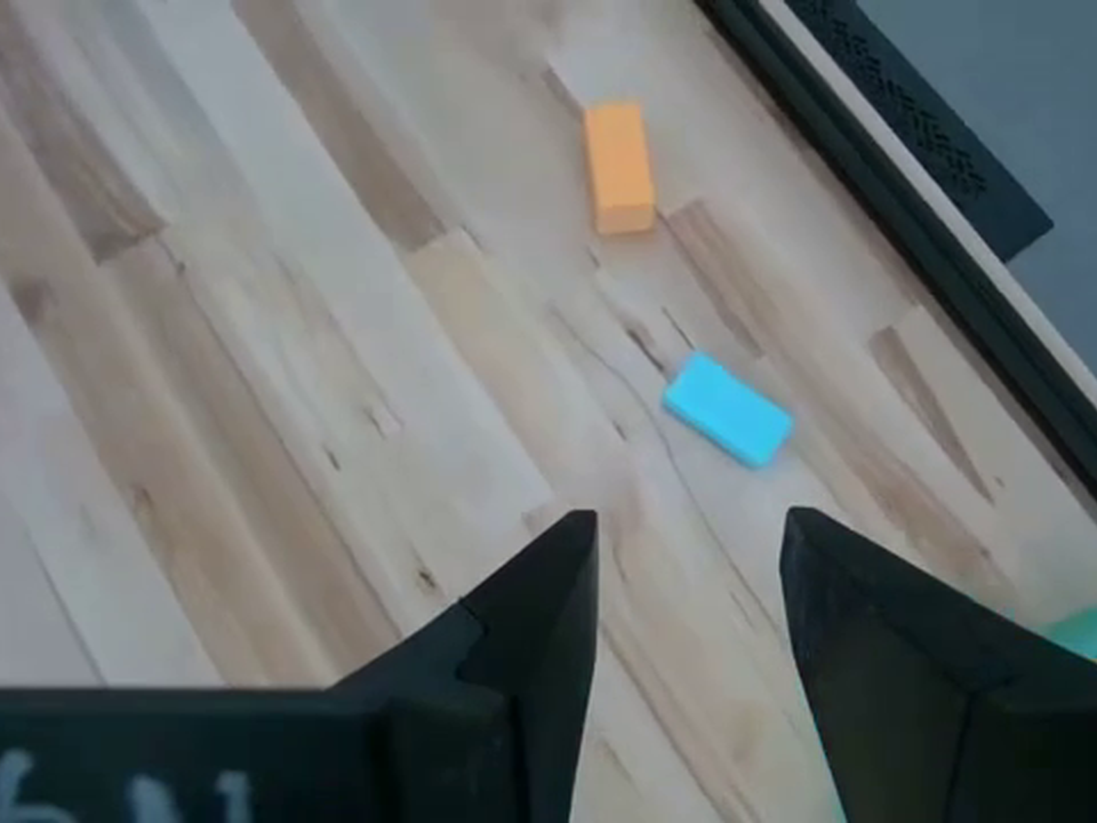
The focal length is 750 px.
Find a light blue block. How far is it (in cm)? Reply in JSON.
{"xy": [727, 412], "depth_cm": 36.8}
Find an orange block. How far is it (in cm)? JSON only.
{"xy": [618, 168], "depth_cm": 38.0}
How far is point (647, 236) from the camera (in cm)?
40.4
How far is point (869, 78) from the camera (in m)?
0.743
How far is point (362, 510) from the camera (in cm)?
36.3
